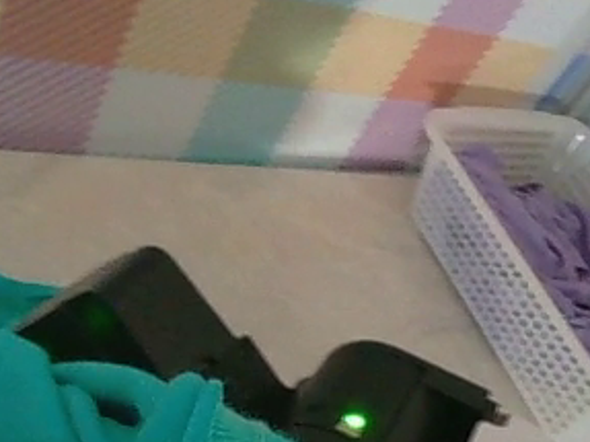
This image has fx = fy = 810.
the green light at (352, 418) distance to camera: 264 mm.
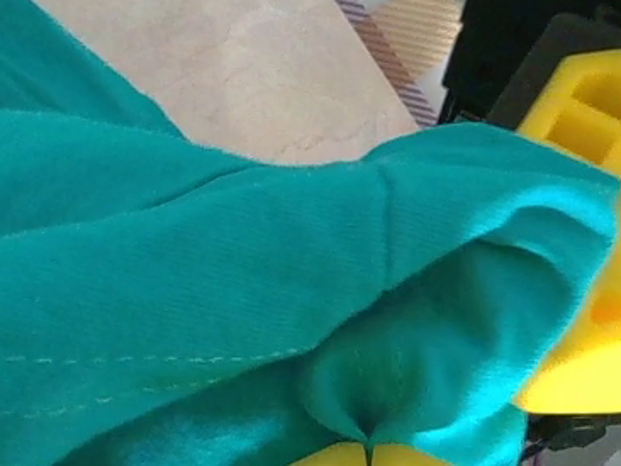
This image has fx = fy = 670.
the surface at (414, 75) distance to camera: 737 mm.
